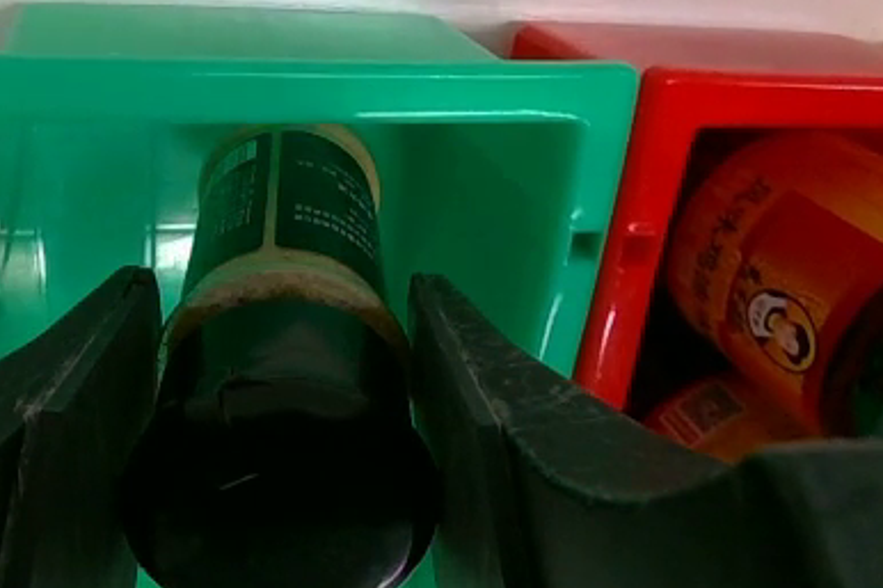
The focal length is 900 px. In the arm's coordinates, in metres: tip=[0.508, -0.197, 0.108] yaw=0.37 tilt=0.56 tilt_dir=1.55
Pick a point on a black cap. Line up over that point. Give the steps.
Black cap: at (282, 477)
Where the gripper would land: (291, 288)
Gap right in the image ≈ -0.010 m
Gap up in the image ≈ -0.003 m
Image right, in the arm's axes = (cos(yaw), sin(yaw)) = (cos(0.37), sin(0.37)) = (0.932, 0.362)
Image up, in the arm's axes = (-sin(yaw), cos(yaw)) = (-0.362, 0.932)
Move = gap right × image right + gap up × image up = -0.010 × (0.932, 0.362) + (-0.003) × (-0.362, 0.932) = (-0.008, -0.006) m
Target = tip + move = (0.508, -0.197) + (-0.008, -0.006) = (0.500, -0.203) m
Distance to move = √((-0.008)² + (-0.006)²) = 0.010 m
Lined up before moving (within 0.02 m)? 0.010 < 0.02, so yes
